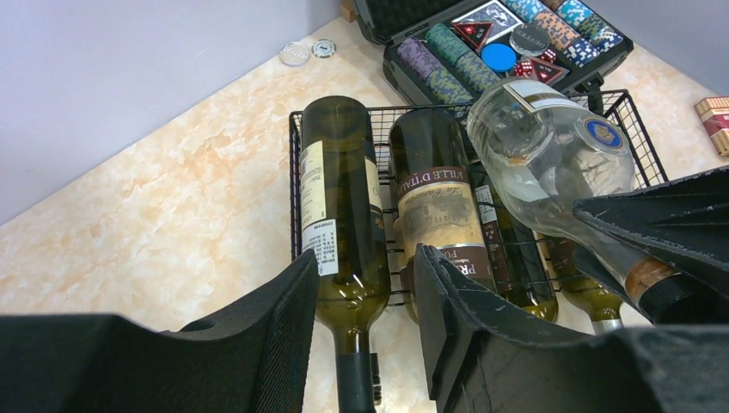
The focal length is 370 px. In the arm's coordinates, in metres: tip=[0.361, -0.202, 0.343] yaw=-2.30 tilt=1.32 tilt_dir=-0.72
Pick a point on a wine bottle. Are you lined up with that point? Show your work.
Wine bottle: pixel (436, 206)
Spot straight below the gripper: (373, 321)
Offset right in the image ≈ 0.053 m
Offset up in the image ≈ 0.090 m
Image right, in the arm's axes = (cos(yaw), sin(yaw)) = (cos(-2.30), sin(-2.30)) = (-0.666, -0.746)
Image up, in the arm's axes = (-sin(yaw), cos(yaw)) = (0.746, -0.666)
Move = offset right × image right + offset up × image up = 0.053 × (-0.666, -0.746) + 0.090 × (0.746, -0.666) = (0.032, -0.099) m
New position = tip + move = (0.361, -0.202) + (0.032, -0.099) = (0.393, -0.301) m
Length of the move = √(0.032² + (-0.099)²) = 0.104 m
Lined up (within 0.02 m)? 0.104 ≥ 0.02, so no
